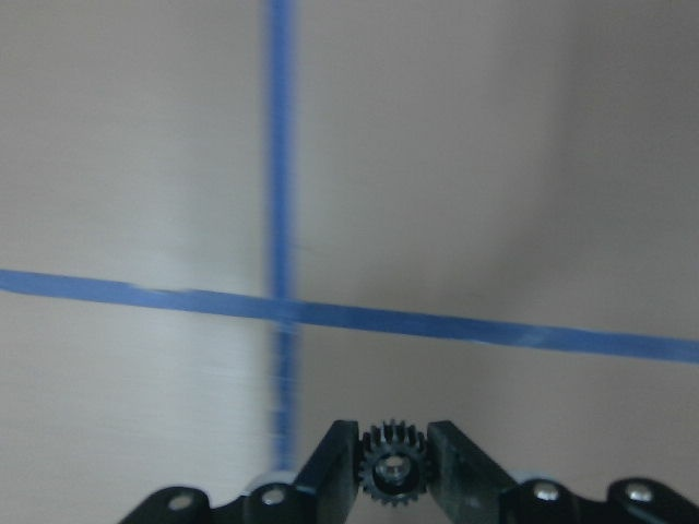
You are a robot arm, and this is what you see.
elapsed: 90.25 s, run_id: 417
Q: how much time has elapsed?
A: 90.25 s
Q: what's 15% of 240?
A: 15% of 240 is 36.
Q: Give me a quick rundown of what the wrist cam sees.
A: The camera is looking at a pale, plain surface with two strips of blue tape crossing left of center. A black gripper mechanism with a small gear and some screws shows along the bottom edge. Nothing else is sitting on the surface, and the image is a bit blurry.
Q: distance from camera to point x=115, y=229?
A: 0.213 m
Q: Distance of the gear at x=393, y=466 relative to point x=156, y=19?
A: 0.181 m
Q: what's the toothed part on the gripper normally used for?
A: Transmitting rotation to drive the mechanism
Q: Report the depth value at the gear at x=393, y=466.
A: 0.131 m
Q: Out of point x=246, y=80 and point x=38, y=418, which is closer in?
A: point x=246, y=80
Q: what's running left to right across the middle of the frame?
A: A strip of blue tape
